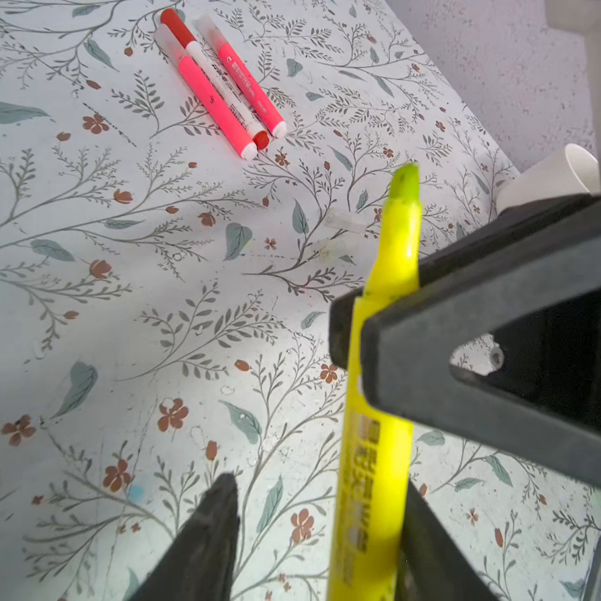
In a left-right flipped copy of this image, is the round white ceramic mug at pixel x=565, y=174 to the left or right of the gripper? left
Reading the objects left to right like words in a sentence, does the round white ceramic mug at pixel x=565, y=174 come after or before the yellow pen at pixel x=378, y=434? after
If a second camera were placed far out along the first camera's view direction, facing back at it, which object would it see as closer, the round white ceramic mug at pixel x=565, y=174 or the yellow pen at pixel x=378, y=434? the round white ceramic mug
